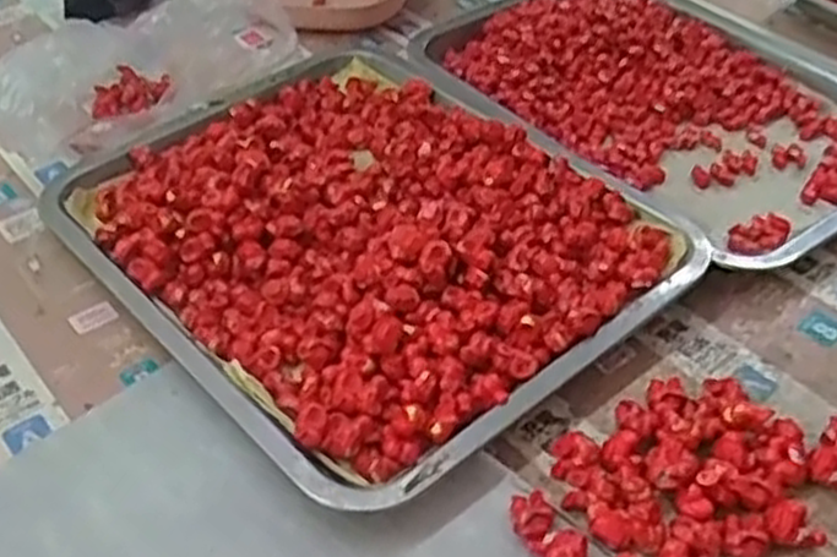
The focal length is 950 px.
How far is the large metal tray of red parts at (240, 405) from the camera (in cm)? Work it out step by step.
Opposite edges: (171, 121), (487, 445)
Actual span: about 25.3 cm
Apparent span = sqrt((487 - 171)^2 + (445 - 121)^2) = 453 px
Depth = focal length * actual span / apparent span = 950 * 25.3 / 453 = 53.1 cm
